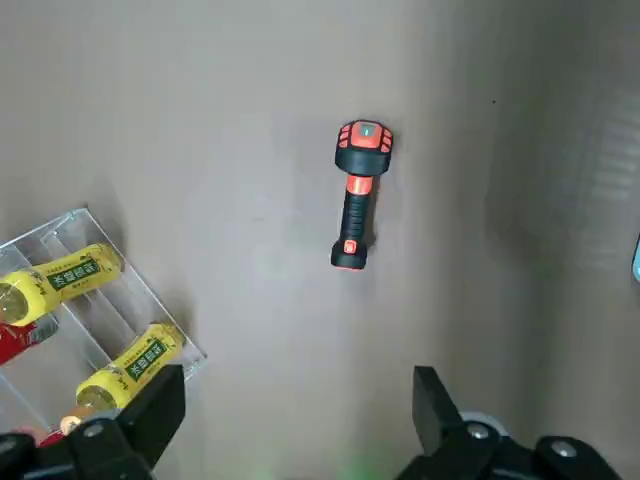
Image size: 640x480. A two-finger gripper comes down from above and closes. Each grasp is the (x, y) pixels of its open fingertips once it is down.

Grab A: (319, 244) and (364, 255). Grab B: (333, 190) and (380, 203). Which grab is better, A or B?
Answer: B

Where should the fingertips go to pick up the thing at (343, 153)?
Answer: [[337, 192], [377, 197]]

